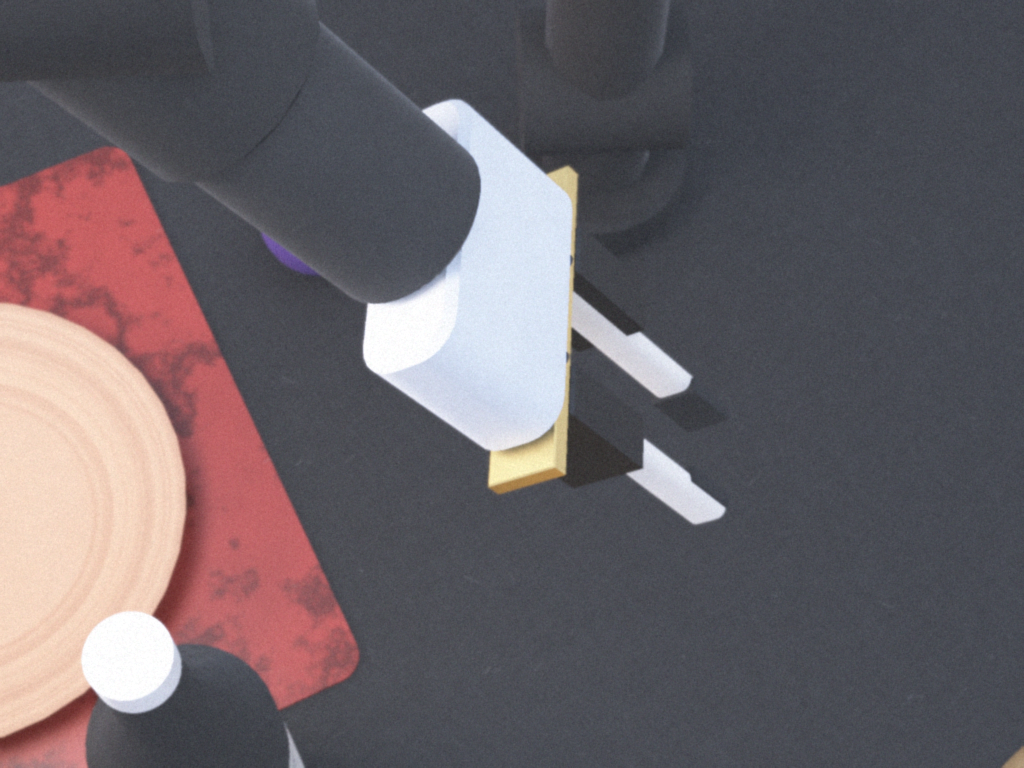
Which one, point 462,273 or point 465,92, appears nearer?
point 462,273

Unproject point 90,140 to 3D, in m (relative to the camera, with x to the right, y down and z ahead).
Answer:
(-0.242, -0.140, 1.034)

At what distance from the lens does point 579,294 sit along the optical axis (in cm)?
55.1

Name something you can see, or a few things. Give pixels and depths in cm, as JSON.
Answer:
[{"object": "bottle", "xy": [177, 703], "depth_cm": 62.2}]

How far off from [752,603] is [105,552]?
0.332 metres

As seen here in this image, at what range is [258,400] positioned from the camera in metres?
0.966

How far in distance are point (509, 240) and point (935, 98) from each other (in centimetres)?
61.1

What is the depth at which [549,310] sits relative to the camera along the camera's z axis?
1.686 feet

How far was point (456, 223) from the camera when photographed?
0.473 m

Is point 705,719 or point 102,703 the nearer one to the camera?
point 102,703

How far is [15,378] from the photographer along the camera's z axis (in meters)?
0.958

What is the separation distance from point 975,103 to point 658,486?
56.0 centimetres

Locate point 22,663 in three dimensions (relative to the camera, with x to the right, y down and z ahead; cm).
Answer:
(-24.3, 13.9, 89.4)

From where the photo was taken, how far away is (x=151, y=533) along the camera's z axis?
91.4 centimetres

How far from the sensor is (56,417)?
0.952 metres

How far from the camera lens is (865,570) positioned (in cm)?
92.9

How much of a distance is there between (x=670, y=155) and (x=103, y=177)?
32.1 centimetres

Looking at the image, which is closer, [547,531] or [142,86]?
[142,86]
